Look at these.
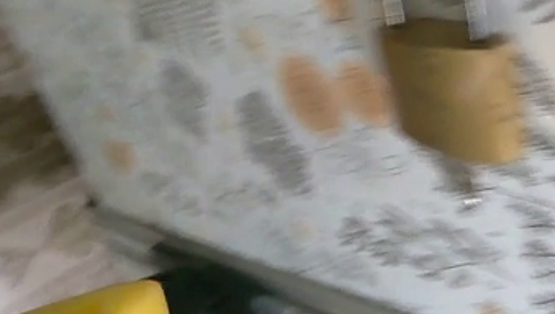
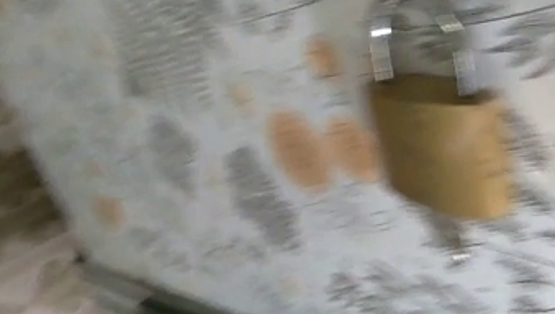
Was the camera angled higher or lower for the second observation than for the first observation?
higher
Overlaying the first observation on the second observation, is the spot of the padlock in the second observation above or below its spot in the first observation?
below
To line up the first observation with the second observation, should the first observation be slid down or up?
down
